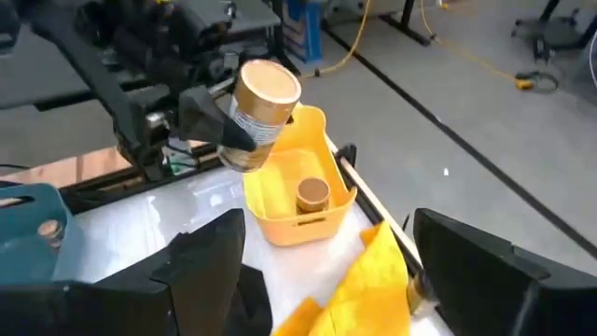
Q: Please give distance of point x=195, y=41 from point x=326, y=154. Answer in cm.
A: 41.3 cm
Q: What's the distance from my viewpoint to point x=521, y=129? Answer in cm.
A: 208.0 cm
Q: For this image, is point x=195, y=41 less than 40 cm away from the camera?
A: yes
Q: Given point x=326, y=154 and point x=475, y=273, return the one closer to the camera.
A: point x=475, y=273
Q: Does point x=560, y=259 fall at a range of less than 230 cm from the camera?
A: yes
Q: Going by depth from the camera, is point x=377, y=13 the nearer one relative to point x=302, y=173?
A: no
